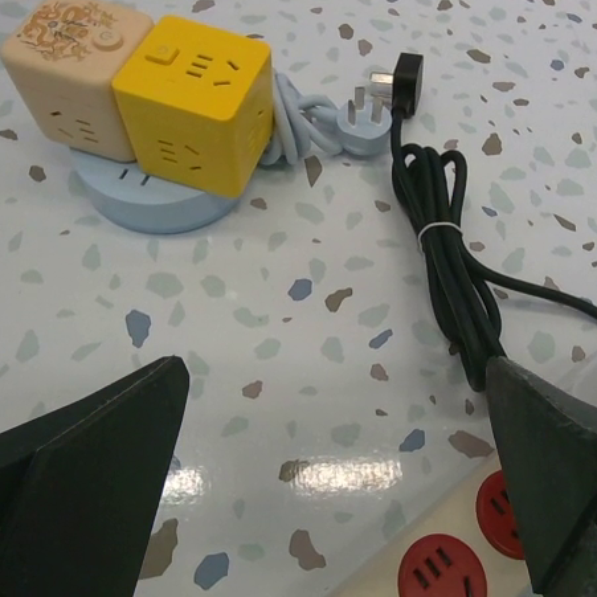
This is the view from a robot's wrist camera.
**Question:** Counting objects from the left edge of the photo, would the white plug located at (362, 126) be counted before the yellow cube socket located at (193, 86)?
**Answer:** no

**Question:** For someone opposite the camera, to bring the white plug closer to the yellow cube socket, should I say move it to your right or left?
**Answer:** right

